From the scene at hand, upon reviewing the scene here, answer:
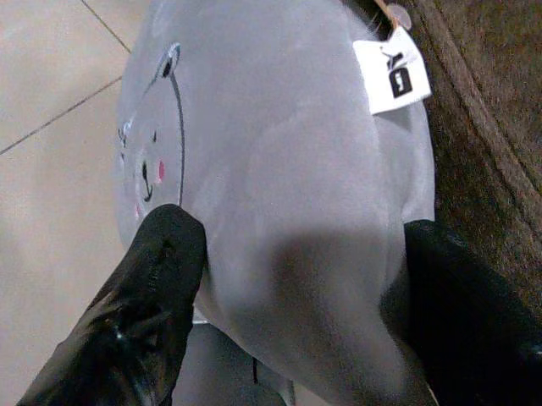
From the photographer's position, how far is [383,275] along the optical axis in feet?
0.236

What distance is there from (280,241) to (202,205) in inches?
1.36

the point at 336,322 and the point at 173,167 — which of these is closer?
the point at 336,322

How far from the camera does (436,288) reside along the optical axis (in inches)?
2.88

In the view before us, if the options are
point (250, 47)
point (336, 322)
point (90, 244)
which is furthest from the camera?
point (90, 244)

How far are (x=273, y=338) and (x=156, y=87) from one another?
112 mm

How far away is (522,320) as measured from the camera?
2.40 inches

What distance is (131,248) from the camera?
0.080 m

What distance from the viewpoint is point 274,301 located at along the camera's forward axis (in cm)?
7.7

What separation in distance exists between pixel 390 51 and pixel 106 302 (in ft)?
0.291

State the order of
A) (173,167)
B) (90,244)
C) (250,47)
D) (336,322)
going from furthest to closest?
(90,244)
(173,167)
(250,47)
(336,322)

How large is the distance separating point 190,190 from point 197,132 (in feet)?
0.061

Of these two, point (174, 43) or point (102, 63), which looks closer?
point (174, 43)

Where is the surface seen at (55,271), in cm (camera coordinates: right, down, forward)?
(-28.3, 9.3, 44.5)

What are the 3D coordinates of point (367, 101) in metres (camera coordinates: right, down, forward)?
(0.022, -0.023, 0.081)

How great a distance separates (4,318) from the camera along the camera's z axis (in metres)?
0.425

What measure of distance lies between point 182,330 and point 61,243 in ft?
1.544

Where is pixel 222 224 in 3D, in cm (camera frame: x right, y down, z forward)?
(-1.3, 0.6, 8.9)

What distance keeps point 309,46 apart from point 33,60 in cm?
62.0

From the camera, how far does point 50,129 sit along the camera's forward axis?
0.504 metres

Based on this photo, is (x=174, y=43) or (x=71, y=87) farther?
(x=71, y=87)

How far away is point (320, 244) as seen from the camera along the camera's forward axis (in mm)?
70

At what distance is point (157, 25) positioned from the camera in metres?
0.155
